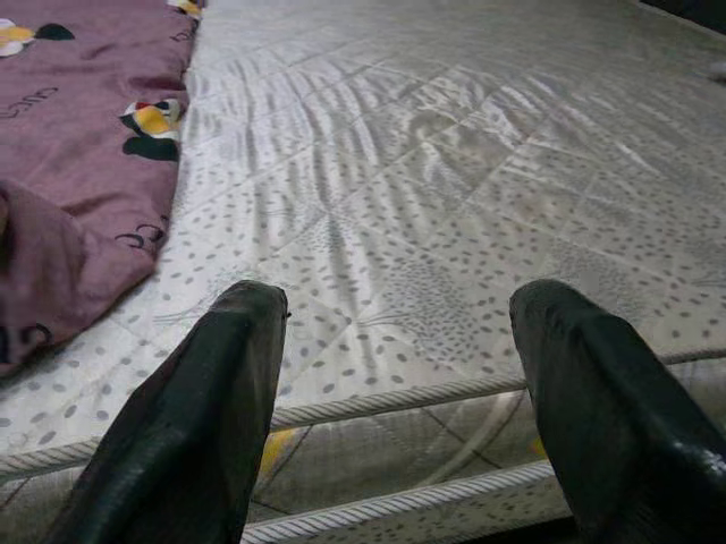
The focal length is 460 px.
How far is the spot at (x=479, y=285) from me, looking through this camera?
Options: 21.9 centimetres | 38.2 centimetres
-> 38.2 centimetres
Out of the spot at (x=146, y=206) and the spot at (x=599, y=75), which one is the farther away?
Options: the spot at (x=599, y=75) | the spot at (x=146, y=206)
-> the spot at (x=599, y=75)
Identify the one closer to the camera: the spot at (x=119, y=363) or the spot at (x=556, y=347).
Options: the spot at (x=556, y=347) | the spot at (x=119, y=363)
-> the spot at (x=556, y=347)
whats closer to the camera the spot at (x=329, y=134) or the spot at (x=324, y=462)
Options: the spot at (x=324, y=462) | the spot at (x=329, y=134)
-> the spot at (x=324, y=462)
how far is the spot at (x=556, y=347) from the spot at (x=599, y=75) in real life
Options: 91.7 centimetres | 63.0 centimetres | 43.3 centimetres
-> 91.7 centimetres
